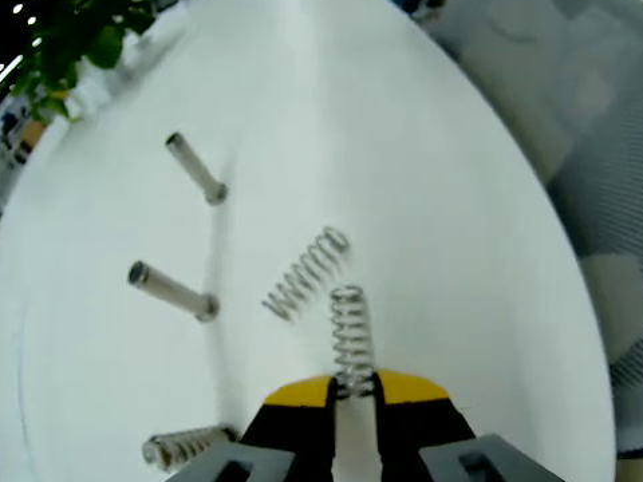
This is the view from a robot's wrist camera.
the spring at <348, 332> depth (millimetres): 128
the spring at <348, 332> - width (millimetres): 17
